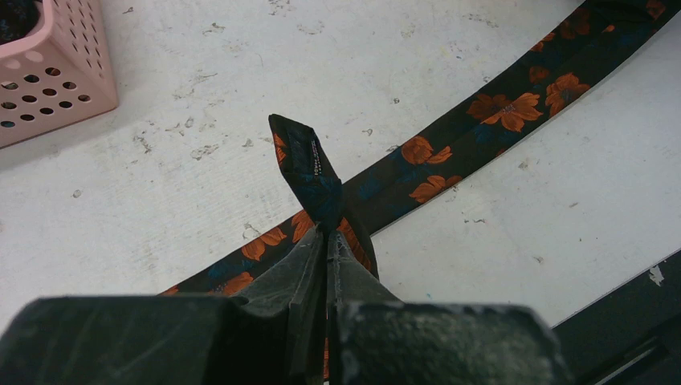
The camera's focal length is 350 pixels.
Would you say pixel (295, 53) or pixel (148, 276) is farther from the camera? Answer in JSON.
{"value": "pixel (295, 53)"}
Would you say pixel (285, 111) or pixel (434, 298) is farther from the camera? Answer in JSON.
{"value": "pixel (285, 111)"}
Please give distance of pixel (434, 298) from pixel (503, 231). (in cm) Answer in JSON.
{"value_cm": 6.8}
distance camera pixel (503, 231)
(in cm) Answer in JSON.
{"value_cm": 23.6}
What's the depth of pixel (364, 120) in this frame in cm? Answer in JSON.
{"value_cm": 27.7}
